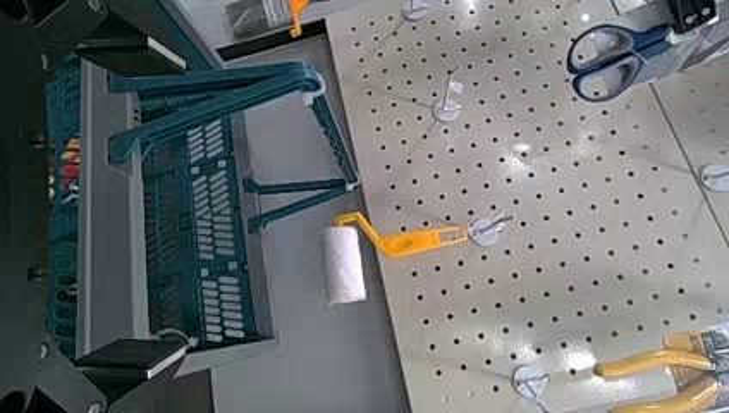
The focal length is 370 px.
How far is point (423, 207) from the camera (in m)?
0.479
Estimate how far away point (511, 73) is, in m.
0.509
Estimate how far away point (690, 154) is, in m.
0.453
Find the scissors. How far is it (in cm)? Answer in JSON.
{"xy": [623, 47], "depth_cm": 35.4}
